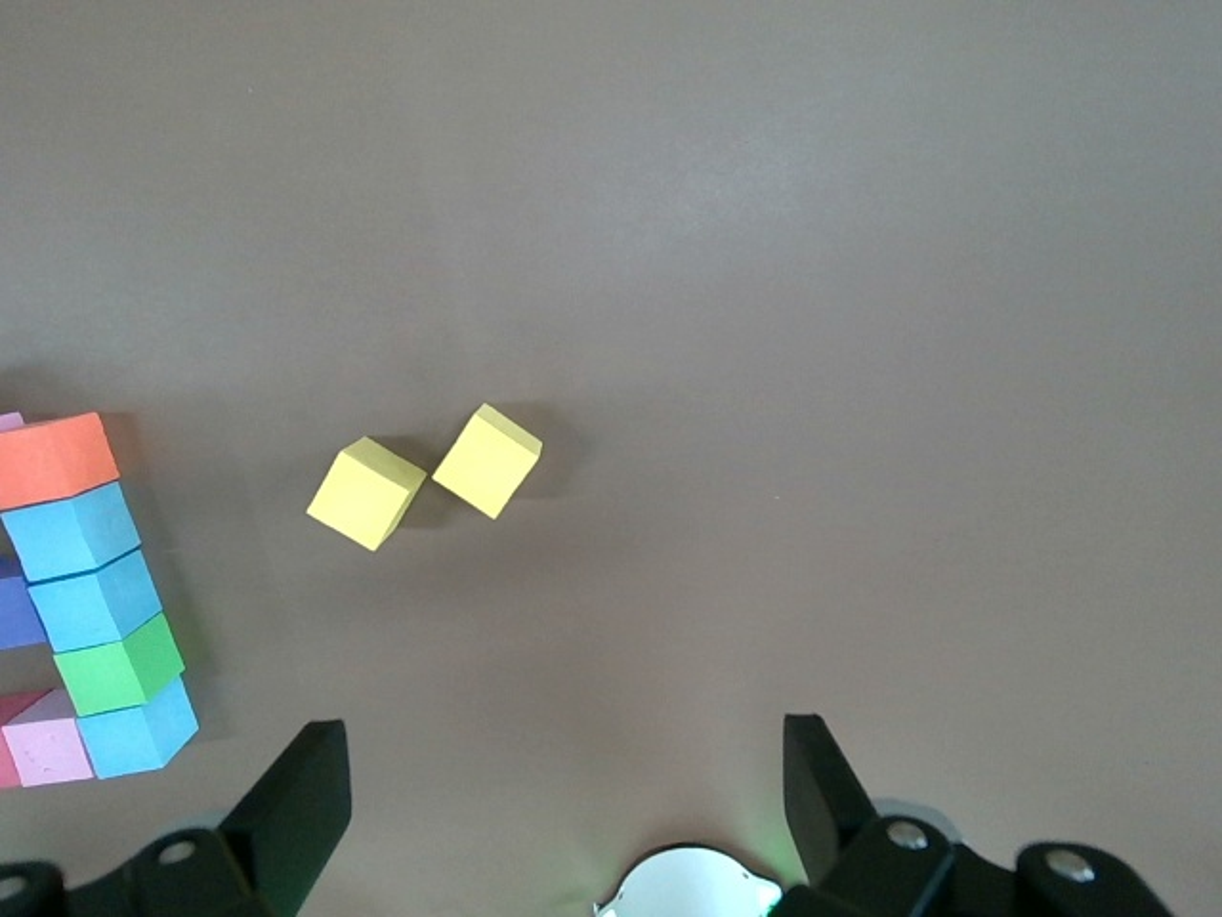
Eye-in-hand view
Could the gripper sweep through the whole left half of the photo and hit the orange block at (58, 459)? Answer: Yes.
From the camera, which is not to the left of the other, the yellow cube at (493, 453) or the orange block at (58, 459)? Answer: The yellow cube.
If the picture were rotated 90 degrees to the right, would the green cube at (111, 677) sit above or below the yellow cube at (493, 453)? Answer: Above.
If the items were numbered upward starting from the bottom of the picture, which of the orange block at (58, 459) or the green cube at (111, 677) gets the larger number? Answer: The orange block.
